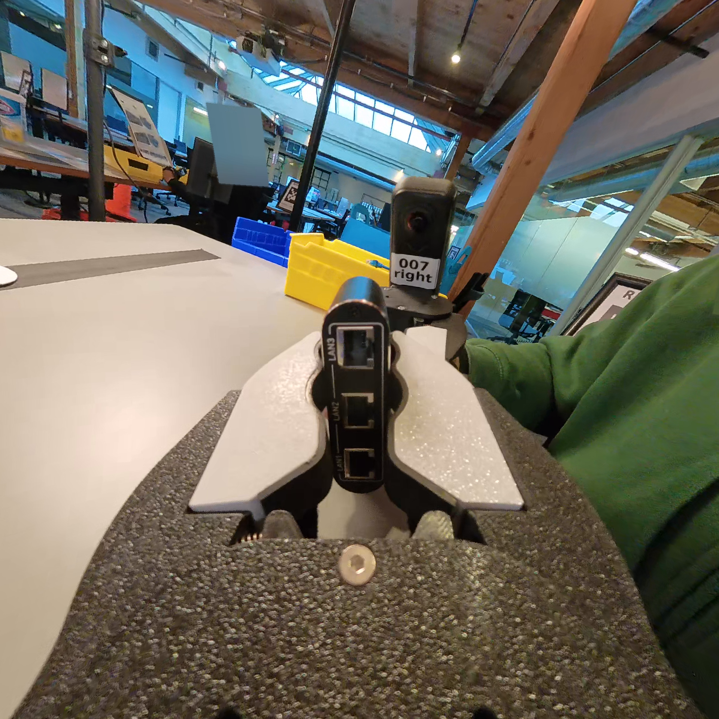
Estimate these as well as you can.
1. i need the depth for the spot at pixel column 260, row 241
0.84 m.
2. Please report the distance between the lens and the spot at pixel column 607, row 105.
3.47 m.
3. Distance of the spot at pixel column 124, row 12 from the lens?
4.87 m.
